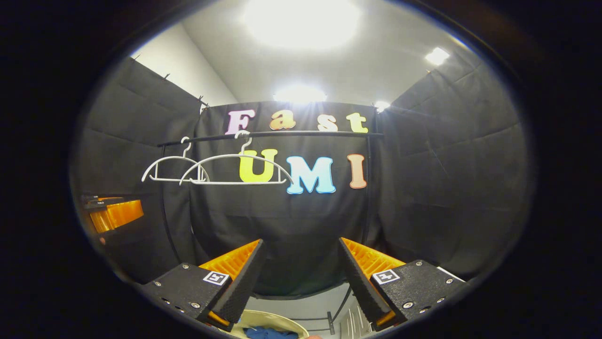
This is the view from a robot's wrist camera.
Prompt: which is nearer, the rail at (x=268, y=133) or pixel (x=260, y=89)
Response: the rail at (x=268, y=133)

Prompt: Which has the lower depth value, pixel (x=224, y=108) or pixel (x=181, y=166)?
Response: pixel (x=181, y=166)

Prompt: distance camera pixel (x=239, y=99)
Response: about 2.81 m

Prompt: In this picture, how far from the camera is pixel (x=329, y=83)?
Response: about 2.39 m

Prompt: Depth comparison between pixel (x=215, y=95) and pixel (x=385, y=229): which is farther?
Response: pixel (x=215, y=95)

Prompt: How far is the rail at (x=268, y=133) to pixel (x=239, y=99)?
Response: about 3.21 m

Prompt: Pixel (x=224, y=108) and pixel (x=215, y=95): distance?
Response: about 1.65 m

